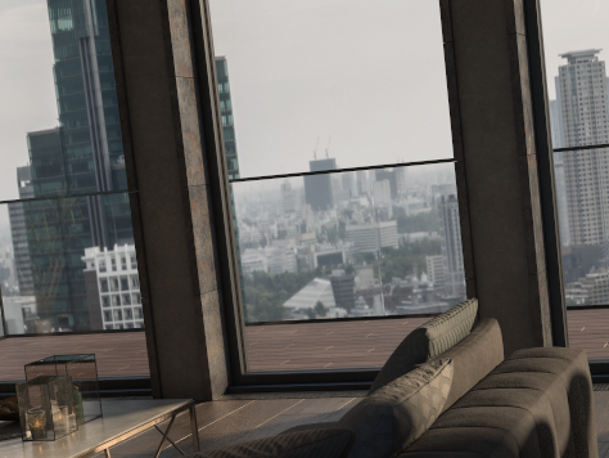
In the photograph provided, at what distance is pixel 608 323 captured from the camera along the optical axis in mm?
5788

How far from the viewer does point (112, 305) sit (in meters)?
6.98

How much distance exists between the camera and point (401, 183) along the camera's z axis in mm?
6171

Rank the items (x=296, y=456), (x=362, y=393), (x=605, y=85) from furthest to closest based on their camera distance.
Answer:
(x=362, y=393) → (x=605, y=85) → (x=296, y=456)

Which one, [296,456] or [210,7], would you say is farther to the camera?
[210,7]

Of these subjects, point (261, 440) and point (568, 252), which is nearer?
point (261, 440)

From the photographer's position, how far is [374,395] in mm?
2631

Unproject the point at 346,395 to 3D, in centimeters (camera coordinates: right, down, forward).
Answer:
(23, 90, 613)

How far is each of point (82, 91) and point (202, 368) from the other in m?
1.82

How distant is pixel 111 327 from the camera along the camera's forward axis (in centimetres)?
700

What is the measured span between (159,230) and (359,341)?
1.28 meters

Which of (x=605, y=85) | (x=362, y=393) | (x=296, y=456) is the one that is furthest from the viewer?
(x=362, y=393)

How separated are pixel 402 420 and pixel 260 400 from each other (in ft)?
12.6

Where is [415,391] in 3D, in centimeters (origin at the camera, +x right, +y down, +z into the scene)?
(26, 39, 268)

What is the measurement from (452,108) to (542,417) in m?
2.97

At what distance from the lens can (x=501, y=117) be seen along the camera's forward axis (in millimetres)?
5645

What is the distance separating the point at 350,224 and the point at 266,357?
3.09ft

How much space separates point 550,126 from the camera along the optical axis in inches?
229

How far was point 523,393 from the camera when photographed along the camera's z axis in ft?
10.00

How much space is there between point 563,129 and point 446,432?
11.2ft

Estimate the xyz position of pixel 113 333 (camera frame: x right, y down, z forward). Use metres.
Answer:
(-1.14, 0.63, 7.00)

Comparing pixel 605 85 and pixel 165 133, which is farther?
pixel 165 133

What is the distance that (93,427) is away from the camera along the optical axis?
4551 mm
